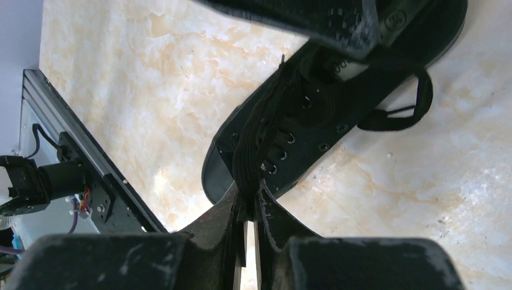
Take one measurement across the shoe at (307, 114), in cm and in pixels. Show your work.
Physical span ≈ 23.1 cm
Edges: (202, 178), (463, 22)
Span in the image = sqrt((463 - 202)^2 + (178 - 22)^2) = 304 px
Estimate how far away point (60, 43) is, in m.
0.48
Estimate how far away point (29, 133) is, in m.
0.63
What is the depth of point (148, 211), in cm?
41.5
